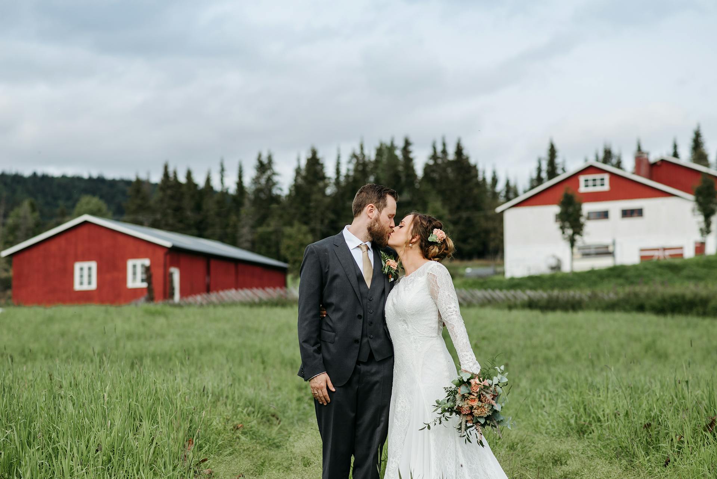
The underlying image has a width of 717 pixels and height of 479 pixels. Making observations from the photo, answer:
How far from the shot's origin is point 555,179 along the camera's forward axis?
40500 millimetres

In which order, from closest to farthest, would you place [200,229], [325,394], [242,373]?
[325,394] → [242,373] → [200,229]

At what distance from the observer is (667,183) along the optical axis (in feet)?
149

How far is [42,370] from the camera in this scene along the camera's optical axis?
5922 millimetres

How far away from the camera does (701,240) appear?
3659 centimetres

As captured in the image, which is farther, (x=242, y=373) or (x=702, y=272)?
(x=702, y=272)

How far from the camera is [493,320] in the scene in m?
16.3

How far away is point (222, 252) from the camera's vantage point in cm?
3306

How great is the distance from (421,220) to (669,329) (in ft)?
43.2

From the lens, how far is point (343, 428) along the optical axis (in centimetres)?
412

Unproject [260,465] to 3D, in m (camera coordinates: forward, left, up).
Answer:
(5.64, 0.94, -2.17)

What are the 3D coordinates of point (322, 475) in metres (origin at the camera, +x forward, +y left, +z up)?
(4.38, 0.27, -1.76)

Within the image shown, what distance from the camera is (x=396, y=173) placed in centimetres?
7794

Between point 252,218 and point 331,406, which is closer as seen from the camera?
point 331,406

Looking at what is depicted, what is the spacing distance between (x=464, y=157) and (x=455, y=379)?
76.3 meters

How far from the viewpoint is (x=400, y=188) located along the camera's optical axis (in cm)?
7806

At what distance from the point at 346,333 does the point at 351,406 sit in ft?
1.68

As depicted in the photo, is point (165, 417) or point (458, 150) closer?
point (165, 417)

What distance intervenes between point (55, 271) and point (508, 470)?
95.4 ft

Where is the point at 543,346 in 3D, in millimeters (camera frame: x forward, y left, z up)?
(12859, -4062, -2340)

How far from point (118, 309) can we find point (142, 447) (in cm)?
1524

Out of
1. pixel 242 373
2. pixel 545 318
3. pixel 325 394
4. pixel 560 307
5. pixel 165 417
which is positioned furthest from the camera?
pixel 560 307

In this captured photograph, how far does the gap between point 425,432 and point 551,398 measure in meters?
4.17
